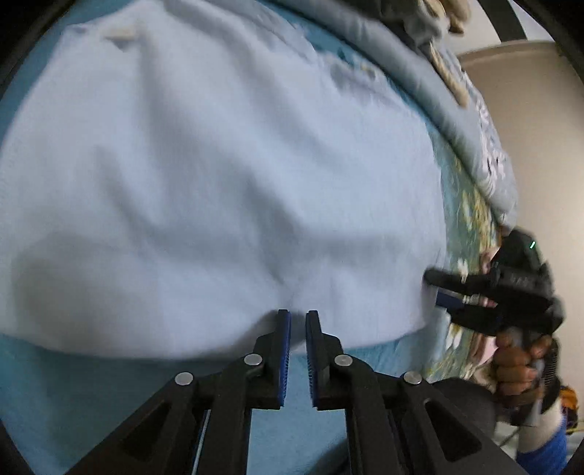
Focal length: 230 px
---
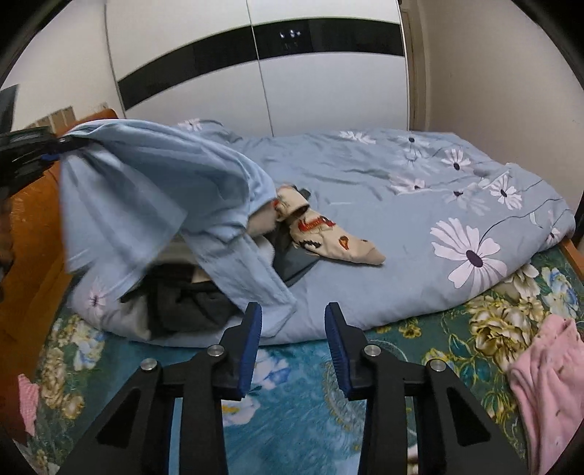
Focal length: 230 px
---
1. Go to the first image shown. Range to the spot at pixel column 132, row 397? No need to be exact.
79 mm
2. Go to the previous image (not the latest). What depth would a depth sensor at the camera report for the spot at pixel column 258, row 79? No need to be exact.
104 mm
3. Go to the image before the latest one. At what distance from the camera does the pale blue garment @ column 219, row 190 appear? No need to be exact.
101 mm
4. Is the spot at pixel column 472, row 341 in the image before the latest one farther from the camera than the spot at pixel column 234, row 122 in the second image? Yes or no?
no
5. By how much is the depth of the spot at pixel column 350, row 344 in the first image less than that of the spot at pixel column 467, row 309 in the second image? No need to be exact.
174 mm
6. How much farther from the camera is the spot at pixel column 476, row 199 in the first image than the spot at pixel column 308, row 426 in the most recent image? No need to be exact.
170 mm
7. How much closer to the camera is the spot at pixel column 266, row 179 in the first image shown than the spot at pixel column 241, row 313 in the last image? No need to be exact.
264 mm
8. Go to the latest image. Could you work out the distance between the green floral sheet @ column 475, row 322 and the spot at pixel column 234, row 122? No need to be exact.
1325 mm
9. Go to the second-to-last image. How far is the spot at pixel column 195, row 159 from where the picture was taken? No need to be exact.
93 mm
